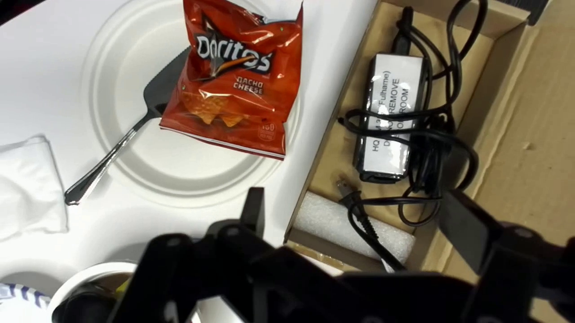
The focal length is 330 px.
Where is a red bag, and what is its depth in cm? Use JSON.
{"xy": [230, 103], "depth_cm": 30.0}
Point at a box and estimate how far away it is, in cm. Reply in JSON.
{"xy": [514, 113], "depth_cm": 27.9}
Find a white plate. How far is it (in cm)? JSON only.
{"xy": [186, 173], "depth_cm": 34.9}
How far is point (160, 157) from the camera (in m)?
0.35
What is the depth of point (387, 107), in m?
0.29
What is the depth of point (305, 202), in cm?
33.5
